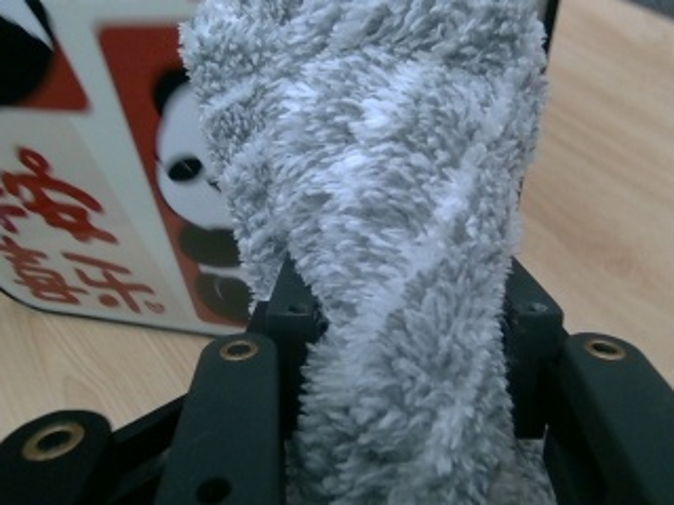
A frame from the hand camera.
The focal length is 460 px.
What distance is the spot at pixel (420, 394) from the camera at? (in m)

0.069 m.

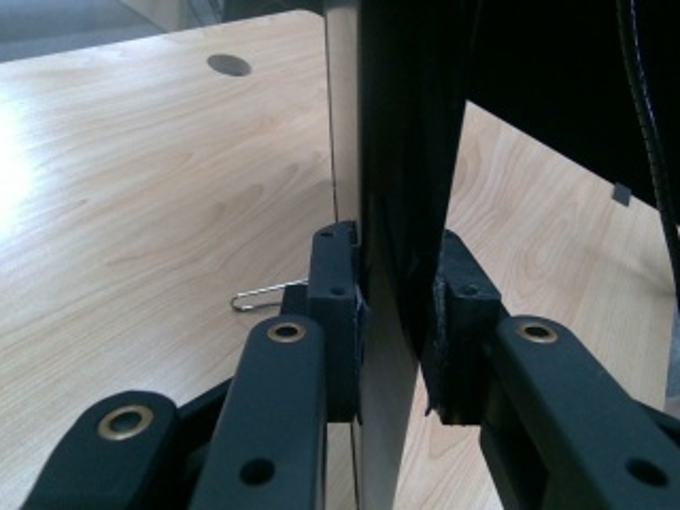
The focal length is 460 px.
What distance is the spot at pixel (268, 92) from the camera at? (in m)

0.494 m.

